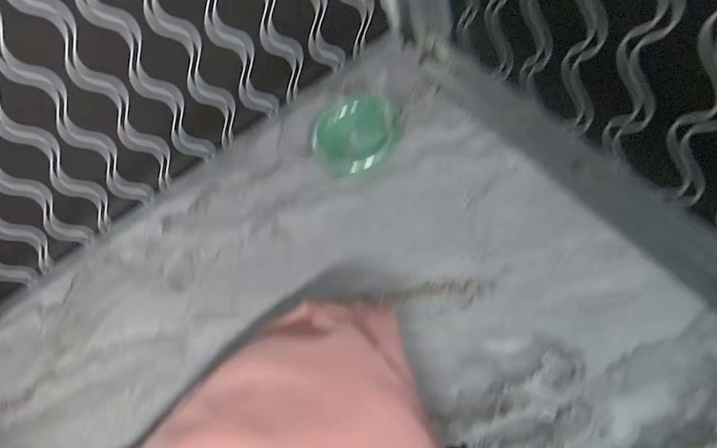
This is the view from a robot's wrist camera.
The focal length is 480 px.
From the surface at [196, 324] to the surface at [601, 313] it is 10.7 inches.
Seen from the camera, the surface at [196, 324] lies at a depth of 15.0 inches.
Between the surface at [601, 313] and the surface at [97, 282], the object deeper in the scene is the surface at [97, 282].
